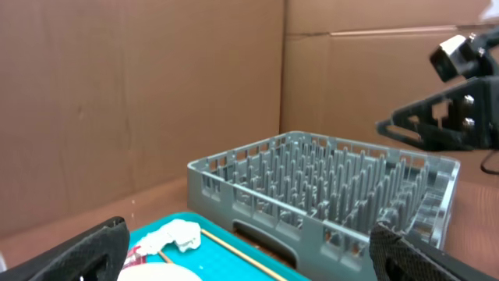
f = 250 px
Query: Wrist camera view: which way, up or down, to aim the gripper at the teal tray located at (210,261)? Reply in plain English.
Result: Down.
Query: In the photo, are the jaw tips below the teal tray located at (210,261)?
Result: No.
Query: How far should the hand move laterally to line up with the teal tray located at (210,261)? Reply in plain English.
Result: Should be 6.6 centimeters to the left.
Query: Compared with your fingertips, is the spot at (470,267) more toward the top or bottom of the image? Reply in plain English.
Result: The spot at (470,267) is closer to the bottom edge than the fingertips.
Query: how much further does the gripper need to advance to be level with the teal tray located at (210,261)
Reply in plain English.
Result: The teal tray located at (210,261) is 22.5 centimeters ahead.
